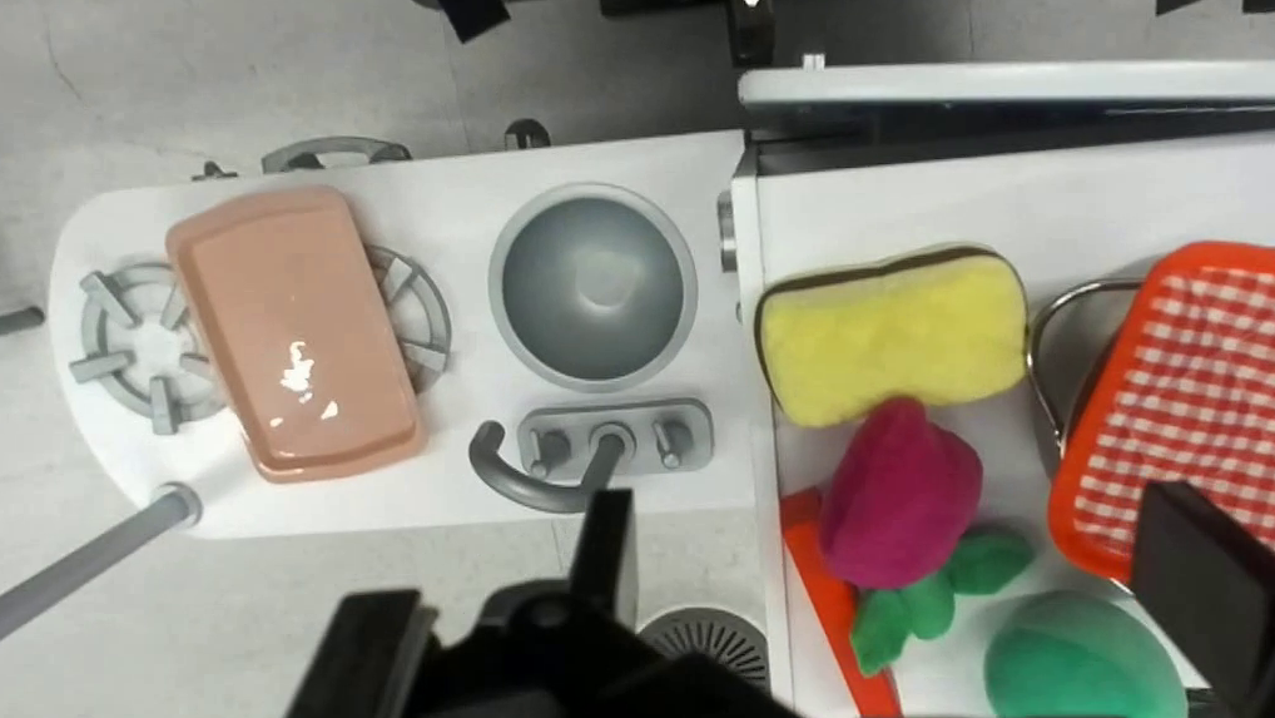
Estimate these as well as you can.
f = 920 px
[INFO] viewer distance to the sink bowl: 29.9 in
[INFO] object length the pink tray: 9.1 in
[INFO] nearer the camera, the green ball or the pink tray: The green ball
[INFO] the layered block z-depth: 11.2 in
